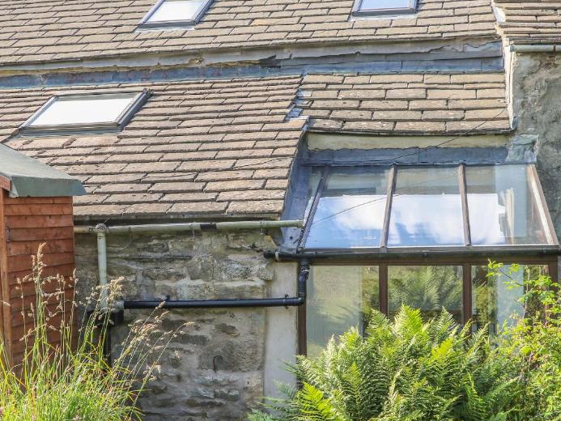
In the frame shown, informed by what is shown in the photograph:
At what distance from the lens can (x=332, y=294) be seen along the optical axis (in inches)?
270

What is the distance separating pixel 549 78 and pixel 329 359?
3.72 m

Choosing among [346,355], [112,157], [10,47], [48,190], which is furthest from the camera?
[10,47]

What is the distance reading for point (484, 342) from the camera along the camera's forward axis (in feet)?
18.4

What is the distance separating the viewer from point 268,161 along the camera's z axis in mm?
7461

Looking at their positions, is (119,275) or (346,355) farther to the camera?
(119,275)

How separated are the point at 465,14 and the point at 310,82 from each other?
7.14 feet

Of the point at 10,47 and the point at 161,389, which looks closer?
the point at 161,389

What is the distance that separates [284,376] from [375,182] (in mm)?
2104

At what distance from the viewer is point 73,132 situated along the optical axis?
8.72 m

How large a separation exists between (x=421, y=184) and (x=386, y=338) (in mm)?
2298

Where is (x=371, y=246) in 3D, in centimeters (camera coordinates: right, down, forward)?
(77, 30, 669)

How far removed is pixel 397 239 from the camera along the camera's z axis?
6.74m

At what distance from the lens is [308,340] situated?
22.6ft

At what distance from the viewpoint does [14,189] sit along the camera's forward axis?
6185 millimetres

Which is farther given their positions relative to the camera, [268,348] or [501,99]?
[501,99]

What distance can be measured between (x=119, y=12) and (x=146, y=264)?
5552mm

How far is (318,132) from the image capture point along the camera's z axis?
8.07m

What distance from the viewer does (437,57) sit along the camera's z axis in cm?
922

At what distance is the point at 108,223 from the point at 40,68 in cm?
389

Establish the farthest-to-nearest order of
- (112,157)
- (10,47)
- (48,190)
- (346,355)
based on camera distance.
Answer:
(10,47), (112,157), (48,190), (346,355)

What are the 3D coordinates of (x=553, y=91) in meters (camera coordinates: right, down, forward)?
(2.60, -1.13, 7.53)

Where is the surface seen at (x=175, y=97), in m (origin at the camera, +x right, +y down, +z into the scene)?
(-1.23, -1.33, 9.31)
